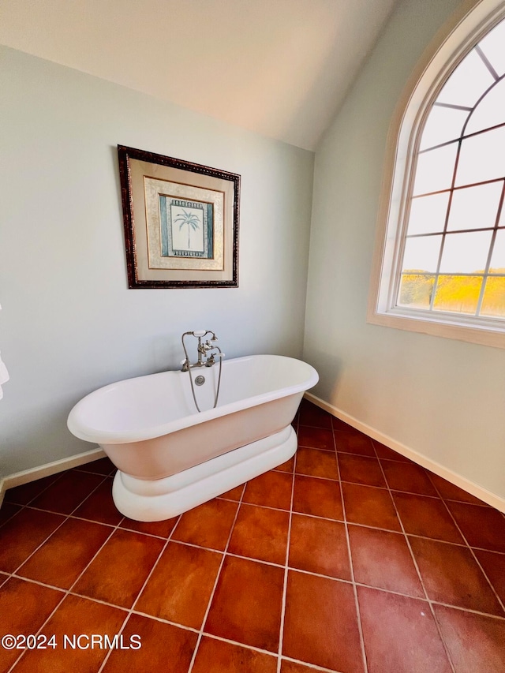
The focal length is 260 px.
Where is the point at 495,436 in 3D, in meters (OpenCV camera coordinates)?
(1.32, 0.55, 1.40)

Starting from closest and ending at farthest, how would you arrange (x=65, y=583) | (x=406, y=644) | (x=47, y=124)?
(x=406, y=644)
(x=65, y=583)
(x=47, y=124)

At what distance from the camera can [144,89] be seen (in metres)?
1.48

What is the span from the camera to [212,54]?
1.45m

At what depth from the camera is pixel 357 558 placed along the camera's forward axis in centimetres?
113

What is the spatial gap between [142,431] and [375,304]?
1.71m

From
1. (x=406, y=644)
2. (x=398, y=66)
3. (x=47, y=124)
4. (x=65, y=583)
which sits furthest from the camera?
(x=398, y=66)

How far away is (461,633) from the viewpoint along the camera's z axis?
0.90m

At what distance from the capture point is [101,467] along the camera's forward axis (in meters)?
1.68

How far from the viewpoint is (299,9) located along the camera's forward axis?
1.40m

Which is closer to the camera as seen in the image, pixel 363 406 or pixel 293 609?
pixel 293 609

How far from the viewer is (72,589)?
1007 millimetres

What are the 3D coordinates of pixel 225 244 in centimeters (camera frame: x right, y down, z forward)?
(-20, -69, 193)

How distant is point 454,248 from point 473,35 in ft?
3.47

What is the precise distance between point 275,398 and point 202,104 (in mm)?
1899

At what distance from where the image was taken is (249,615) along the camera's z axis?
94 cm

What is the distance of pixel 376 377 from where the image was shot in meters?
1.94

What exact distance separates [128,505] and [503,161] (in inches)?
104

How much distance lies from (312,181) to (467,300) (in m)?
1.54

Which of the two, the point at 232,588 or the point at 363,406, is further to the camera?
the point at 363,406

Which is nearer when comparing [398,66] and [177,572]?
[177,572]

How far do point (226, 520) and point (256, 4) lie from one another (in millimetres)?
2669

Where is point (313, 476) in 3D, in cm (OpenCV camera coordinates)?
(38, 88, 162)
